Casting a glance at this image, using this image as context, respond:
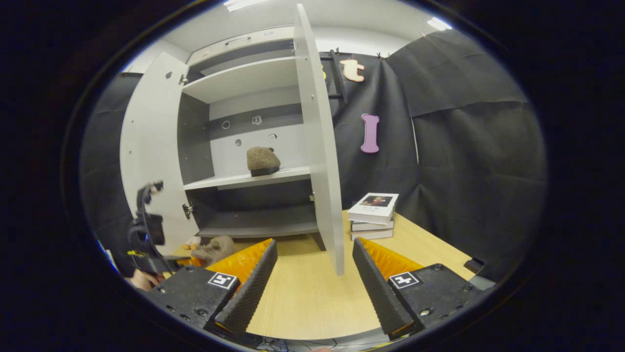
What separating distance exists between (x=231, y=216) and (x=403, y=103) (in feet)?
4.296

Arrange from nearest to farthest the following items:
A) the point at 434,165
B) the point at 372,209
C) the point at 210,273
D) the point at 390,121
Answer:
1. the point at 210,273
2. the point at 372,209
3. the point at 434,165
4. the point at 390,121

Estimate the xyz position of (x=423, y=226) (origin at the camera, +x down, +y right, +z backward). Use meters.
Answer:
(0.390, 0.801, -0.893)

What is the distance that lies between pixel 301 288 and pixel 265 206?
1.577ft

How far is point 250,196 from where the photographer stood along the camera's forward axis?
2.364 ft

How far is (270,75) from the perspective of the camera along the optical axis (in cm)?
47.6

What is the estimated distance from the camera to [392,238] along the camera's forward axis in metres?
0.557

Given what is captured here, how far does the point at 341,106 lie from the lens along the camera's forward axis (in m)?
0.886

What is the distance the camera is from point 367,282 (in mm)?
87

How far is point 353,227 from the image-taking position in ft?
2.086

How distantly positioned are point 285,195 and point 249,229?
284 mm

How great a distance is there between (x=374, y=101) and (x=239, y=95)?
0.834 m

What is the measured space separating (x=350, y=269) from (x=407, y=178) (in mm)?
839

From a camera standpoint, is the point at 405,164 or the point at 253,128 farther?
the point at 405,164

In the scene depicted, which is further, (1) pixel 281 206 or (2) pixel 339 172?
(2) pixel 339 172

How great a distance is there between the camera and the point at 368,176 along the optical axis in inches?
38.13

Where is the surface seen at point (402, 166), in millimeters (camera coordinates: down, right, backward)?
(-103, 603, -941)

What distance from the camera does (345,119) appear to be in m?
0.900

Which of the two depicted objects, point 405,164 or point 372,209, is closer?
point 372,209

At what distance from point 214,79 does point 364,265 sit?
71.6 centimetres

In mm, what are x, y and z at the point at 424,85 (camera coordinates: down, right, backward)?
(-676, 700, -613)

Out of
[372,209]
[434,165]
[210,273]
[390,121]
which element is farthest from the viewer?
[390,121]

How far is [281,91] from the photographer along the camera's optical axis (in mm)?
631
